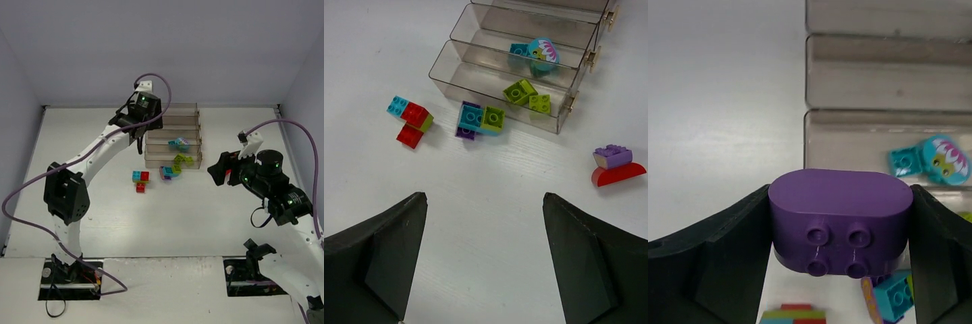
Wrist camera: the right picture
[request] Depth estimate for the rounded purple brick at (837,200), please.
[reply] 11.4 centimeters.
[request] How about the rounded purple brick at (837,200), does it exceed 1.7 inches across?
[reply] Yes.
